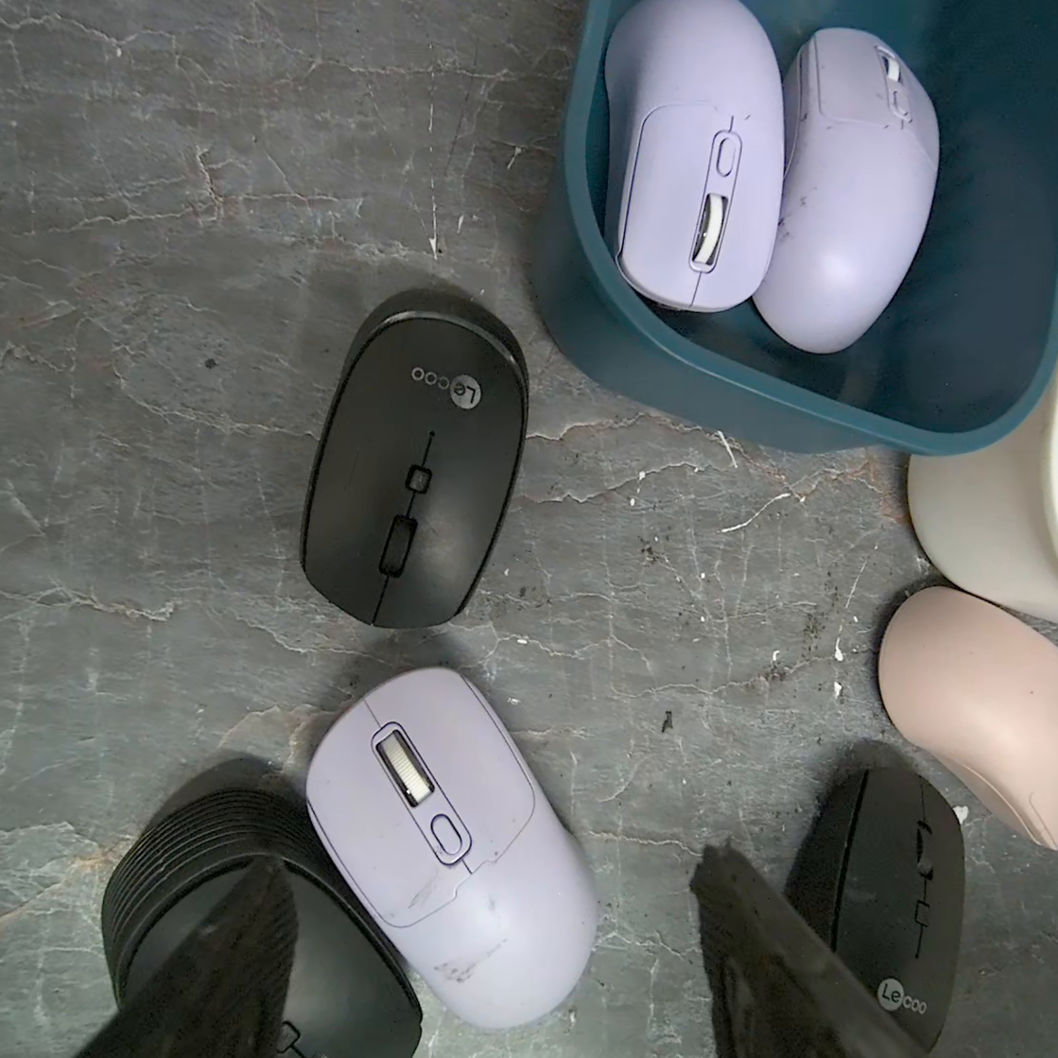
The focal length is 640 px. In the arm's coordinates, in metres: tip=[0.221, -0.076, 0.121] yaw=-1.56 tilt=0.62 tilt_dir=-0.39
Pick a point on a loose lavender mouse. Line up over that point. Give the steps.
Loose lavender mouse: pixel (448, 846)
Where the gripper would land: (418, 769)
Error right in the image ~ 0.008 m
Error up in the image ~ -0.019 m
Image right, in the arm's axes = (cos(yaw), sin(yaw)) = (cos(-1.56), sin(-1.56)) = (0.011, -1.000)
Image up, in the arm's axes = (-sin(yaw), cos(yaw)) = (1.000, 0.011)
Move = error right * image right + error up * image up = 0.008 * (0.011, -1.000) + (-0.019) * (1.000, 0.011) = (-0.019, -0.008) m
Goal = tip + move = (0.221, -0.076) + (-0.019, -0.008) = (0.202, -0.084) m
Length of the move = sqrt((-0.019)**2 + (-0.008)**2) = 0.021 m
Lined up before the move (within 0.02 m)? 0.021 >= 0.02, so no
